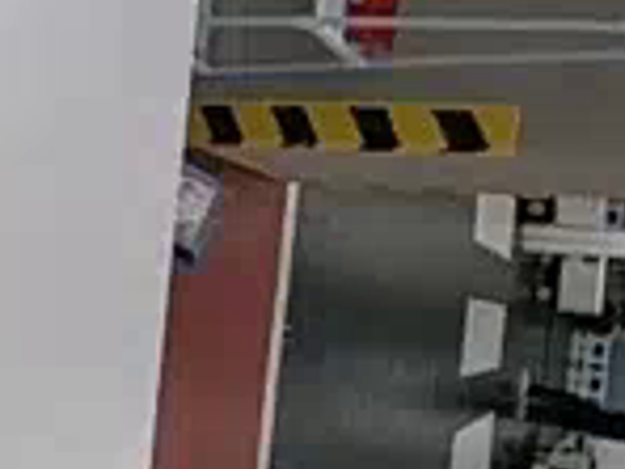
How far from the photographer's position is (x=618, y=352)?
514.43 inches

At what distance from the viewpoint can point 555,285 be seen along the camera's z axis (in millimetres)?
10574

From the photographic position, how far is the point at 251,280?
2939mm

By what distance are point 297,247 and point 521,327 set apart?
632.9 cm

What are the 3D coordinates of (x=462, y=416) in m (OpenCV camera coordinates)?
(1.027, 1.296, 6.769)

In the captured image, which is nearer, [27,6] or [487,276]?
[27,6]

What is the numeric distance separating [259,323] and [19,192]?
267.3 cm

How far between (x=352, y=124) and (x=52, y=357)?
173.1cm

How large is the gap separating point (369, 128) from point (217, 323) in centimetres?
89.2

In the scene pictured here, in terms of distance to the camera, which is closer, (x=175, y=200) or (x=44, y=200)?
(x=44, y=200)

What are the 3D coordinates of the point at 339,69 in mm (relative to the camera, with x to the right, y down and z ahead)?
(51, -367, 2105)

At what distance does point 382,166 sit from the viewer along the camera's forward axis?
2.44 meters

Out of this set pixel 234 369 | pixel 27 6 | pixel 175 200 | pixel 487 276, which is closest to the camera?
pixel 27 6

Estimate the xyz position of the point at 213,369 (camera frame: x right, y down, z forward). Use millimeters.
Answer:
(-302, 405, 2728)

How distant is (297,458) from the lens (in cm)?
349.9

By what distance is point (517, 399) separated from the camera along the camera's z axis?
9.49 meters

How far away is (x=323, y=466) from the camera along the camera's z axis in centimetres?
380.4

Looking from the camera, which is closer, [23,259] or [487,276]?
[23,259]

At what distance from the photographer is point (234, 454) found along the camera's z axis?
9.698 ft

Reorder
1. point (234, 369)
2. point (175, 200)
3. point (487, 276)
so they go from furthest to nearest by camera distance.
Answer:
point (487, 276)
point (234, 369)
point (175, 200)

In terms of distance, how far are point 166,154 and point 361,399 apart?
12.573 feet

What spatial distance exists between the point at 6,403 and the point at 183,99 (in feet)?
0.72

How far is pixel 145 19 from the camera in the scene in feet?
1.62
